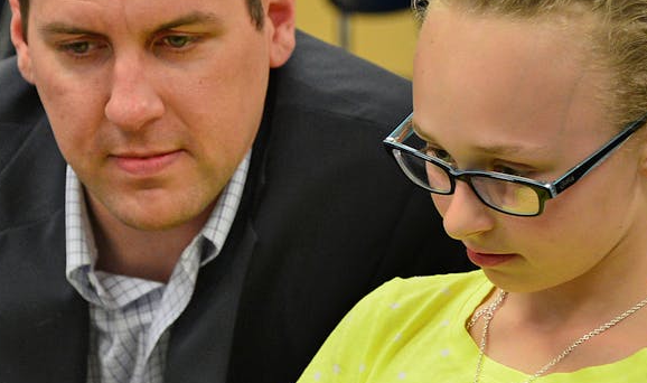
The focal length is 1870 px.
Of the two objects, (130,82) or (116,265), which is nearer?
(130,82)

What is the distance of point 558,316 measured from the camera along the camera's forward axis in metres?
1.24

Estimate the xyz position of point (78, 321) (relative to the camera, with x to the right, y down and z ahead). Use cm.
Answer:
(-21, 11, 158)

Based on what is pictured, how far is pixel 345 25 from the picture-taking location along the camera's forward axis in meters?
3.81

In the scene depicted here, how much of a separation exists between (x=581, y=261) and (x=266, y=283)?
44 cm

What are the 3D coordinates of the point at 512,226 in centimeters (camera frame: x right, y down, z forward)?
(11, 2, 114)

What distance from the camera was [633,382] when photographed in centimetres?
118

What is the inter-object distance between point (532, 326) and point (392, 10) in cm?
253

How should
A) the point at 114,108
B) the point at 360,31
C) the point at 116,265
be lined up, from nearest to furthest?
the point at 114,108 < the point at 116,265 < the point at 360,31

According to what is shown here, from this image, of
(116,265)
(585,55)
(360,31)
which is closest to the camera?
(585,55)

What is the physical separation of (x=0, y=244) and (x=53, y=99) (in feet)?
0.74

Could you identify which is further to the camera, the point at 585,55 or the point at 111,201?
the point at 111,201

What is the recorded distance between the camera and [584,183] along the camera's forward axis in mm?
1144

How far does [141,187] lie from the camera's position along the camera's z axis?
1.43 metres

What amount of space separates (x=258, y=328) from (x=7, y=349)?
0.71ft

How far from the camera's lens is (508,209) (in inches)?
44.7

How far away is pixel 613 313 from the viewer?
122 cm

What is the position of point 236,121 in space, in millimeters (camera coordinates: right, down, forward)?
(-68, -55, 1465)

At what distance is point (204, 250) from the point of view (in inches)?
62.1

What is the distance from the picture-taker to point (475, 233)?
1.15 m

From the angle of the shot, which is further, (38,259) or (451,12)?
(38,259)

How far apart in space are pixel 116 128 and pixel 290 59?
0.31m

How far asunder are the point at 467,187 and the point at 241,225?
464 millimetres
